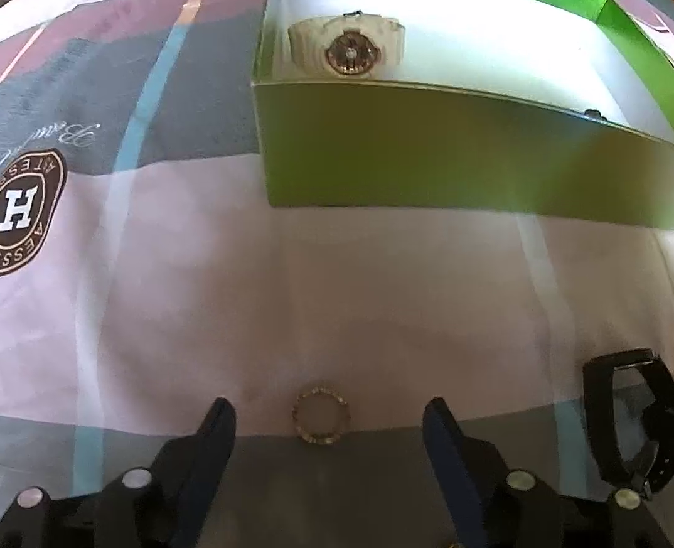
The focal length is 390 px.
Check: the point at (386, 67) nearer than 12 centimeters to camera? no
